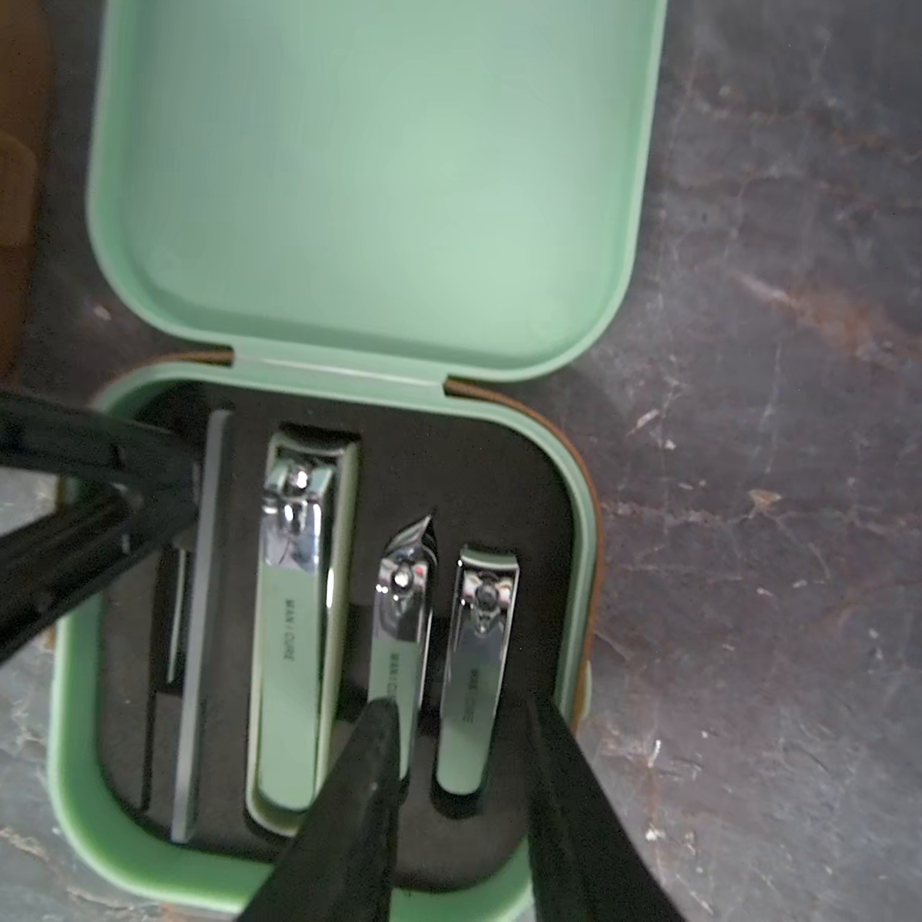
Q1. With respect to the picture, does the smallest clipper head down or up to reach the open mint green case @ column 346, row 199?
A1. up

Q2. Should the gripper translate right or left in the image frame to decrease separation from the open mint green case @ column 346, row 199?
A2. left

